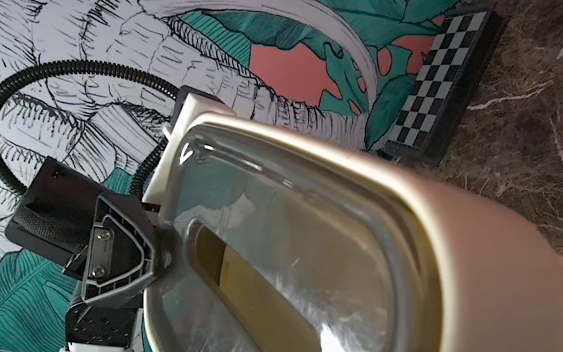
Which object lies further away from the lens, the point at (x=181, y=8) or the point at (x=141, y=264)? Answer in JSON.
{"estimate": "point at (x=181, y=8)"}
Which object lies further away from the lens, the point at (x=414, y=58) or the point at (x=108, y=127)? Answer in JSON.
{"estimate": "point at (x=414, y=58)"}
Which object lies further away from the lens, the point at (x=180, y=79) or the point at (x=511, y=188)? Answer in JSON.
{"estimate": "point at (x=180, y=79)"}
